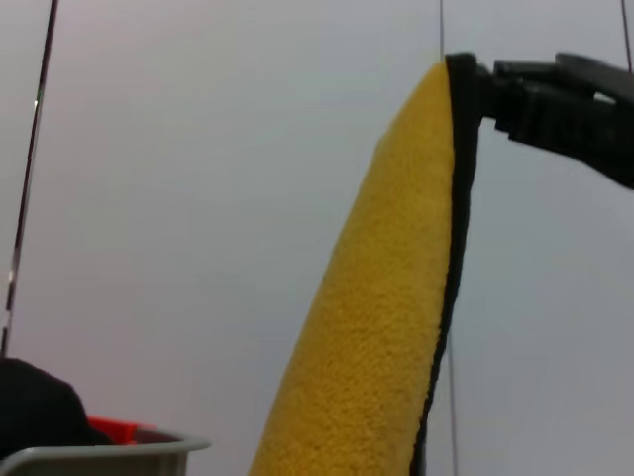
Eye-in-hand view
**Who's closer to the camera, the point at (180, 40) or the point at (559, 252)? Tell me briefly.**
Going with the point at (180, 40).

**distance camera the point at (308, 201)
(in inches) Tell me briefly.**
Somewhere near 20.2 inches.

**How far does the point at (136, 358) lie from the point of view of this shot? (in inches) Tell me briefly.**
16.9 inches.

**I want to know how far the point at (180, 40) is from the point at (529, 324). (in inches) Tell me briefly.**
Straight line: 16.5 inches.

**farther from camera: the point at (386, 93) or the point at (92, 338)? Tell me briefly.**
The point at (386, 93) is farther.

